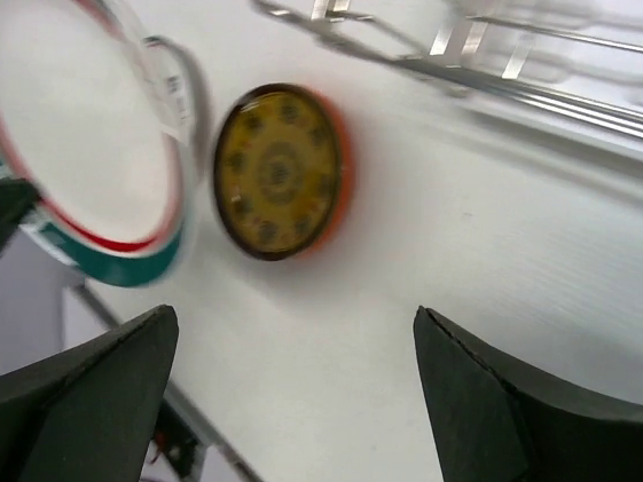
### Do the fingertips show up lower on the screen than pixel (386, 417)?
no

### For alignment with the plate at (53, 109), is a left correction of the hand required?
yes

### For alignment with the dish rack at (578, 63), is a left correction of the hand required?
no

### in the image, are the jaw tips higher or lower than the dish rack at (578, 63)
lower

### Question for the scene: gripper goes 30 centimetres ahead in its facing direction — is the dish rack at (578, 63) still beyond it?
no

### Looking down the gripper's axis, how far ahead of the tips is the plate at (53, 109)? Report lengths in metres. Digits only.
0.168

